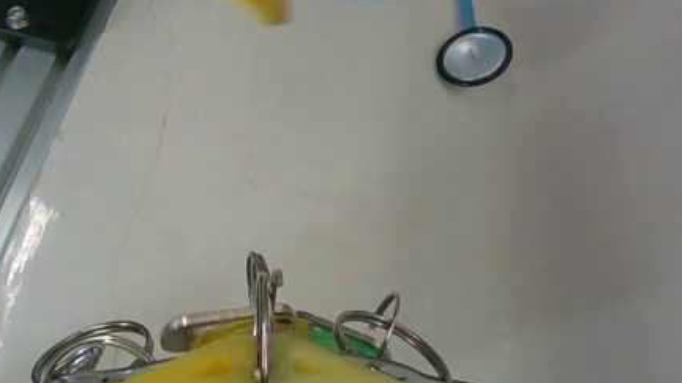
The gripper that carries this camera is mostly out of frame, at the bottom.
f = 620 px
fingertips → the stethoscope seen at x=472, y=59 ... 33.5 centimeters.
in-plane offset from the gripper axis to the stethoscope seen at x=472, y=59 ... Right 13.2 centimeters / down 5.3 centimeters.
